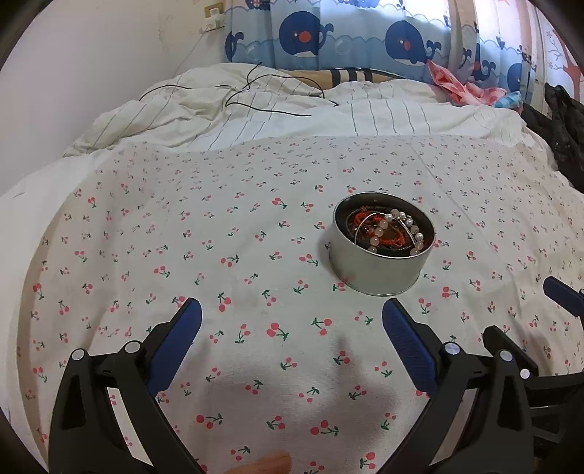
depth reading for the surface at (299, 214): 266mm
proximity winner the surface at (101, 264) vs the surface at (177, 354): The surface at (177, 354)
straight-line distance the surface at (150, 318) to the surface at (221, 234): 120mm
